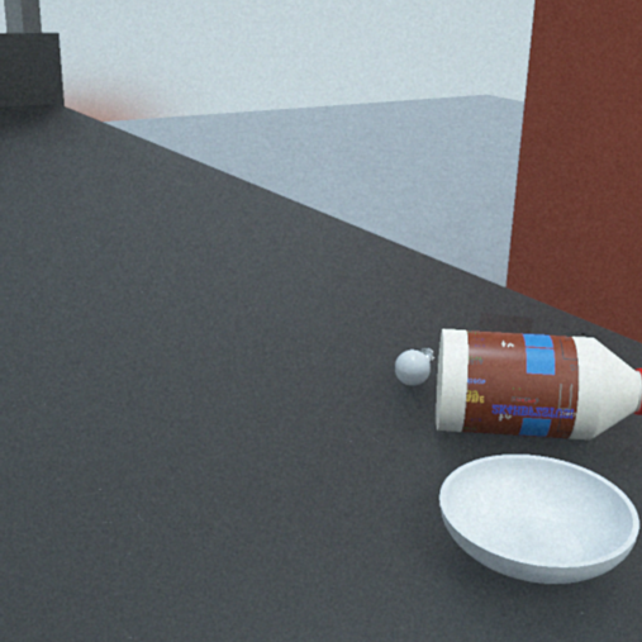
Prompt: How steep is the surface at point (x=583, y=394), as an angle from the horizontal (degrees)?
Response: about 71°

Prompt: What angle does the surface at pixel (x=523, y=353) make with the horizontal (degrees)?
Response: about 28°

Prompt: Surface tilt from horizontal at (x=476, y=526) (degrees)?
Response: about 28°

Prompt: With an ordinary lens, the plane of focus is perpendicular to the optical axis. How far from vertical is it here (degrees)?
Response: about 22°

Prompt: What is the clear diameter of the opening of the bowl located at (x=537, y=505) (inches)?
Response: about 3.7 in

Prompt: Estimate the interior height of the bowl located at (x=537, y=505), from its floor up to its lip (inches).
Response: about 0.9 in

